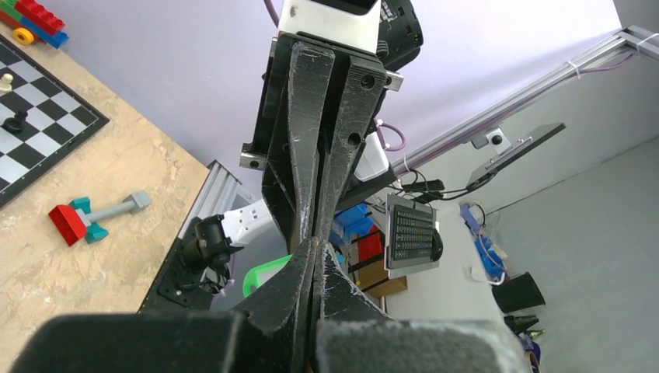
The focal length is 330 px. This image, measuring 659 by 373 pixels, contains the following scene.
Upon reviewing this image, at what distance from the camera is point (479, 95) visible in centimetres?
76.7

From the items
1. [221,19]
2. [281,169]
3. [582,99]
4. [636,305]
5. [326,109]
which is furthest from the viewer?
[582,99]

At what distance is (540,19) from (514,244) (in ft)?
8.480

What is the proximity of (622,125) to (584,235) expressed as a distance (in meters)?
0.868

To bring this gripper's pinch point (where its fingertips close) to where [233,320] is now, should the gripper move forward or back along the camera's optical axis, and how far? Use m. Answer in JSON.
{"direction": "back", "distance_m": 0.113}

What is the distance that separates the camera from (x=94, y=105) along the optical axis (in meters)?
0.692

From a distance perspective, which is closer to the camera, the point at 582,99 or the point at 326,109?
the point at 326,109

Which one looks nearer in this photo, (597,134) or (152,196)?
(152,196)

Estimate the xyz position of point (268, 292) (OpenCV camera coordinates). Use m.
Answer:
(-0.017, 0.027, 0.086)

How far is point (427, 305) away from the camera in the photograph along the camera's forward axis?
2738mm

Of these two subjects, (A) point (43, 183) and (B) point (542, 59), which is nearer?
(A) point (43, 183)

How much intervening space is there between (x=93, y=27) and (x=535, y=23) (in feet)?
2.976

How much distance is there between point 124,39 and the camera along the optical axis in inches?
27.63

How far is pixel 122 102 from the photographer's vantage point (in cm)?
75.5

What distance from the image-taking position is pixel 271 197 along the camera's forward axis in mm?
222

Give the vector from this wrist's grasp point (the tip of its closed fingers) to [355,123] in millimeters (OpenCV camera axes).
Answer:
(20, -61, 39)

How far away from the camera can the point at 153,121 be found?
0.821 metres

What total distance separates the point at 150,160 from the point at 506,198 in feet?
9.843

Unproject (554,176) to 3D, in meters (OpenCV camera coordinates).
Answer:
(1.860, -0.107, 2.801)

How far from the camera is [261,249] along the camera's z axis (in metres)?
0.896

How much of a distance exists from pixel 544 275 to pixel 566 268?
0.511 feet

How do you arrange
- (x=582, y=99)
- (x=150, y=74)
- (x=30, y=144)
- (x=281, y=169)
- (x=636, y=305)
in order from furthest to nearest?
1. (x=582, y=99)
2. (x=636, y=305)
3. (x=150, y=74)
4. (x=30, y=144)
5. (x=281, y=169)

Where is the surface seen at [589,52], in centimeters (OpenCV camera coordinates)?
(53.7, -28.9, 69.6)

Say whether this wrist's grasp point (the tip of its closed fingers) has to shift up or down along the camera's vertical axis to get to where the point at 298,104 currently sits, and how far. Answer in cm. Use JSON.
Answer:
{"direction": "up", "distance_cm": 7.0}

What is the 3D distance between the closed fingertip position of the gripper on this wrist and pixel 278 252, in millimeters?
829

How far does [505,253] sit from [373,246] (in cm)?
121.4

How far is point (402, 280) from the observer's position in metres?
2.818
